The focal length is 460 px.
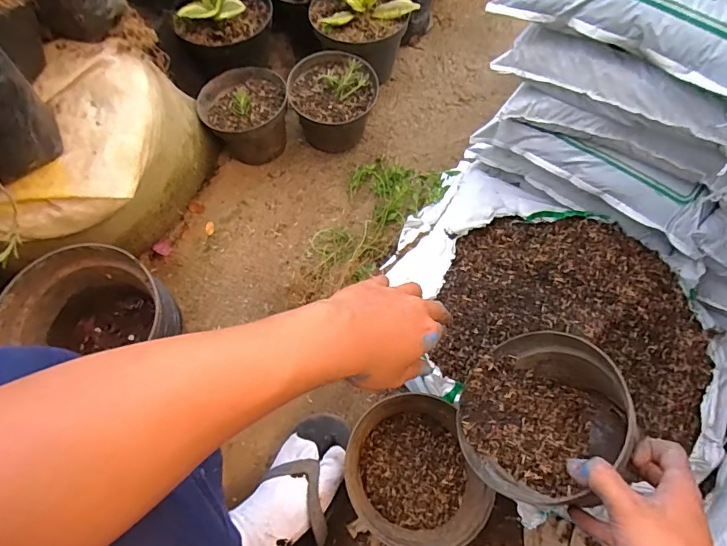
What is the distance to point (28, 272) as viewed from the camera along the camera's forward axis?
0.53 metres

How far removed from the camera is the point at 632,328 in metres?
0.59

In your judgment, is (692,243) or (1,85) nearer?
(1,85)

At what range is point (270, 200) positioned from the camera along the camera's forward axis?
31.30 inches

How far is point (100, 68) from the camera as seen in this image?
594 mm

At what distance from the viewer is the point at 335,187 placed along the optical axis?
0.81 metres

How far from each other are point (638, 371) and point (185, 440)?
0.58 metres

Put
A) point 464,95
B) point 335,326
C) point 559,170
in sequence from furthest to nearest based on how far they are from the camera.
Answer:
1. point 464,95
2. point 559,170
3. point 335,326

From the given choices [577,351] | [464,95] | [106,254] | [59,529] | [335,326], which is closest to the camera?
[59,529]

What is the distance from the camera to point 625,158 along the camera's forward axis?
0.59m

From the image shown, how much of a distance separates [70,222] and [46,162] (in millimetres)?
72

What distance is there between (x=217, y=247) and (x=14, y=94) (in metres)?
0.34

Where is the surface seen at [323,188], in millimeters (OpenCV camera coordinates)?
(-70, -147, 805)

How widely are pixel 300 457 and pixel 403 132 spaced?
57.9cm

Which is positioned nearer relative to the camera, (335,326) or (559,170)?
(335,326)

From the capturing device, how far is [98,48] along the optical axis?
1.963ft

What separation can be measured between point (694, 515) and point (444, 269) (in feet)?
1.30

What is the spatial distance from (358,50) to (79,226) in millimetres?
528

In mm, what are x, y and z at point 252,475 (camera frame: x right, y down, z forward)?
(-158, 286, 655)

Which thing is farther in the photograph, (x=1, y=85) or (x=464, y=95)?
(x=464, y=95)

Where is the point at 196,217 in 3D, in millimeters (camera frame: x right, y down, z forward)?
(-282, -93, 782)

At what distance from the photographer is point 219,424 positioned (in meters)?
0.26

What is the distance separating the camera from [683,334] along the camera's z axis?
1.996 ft
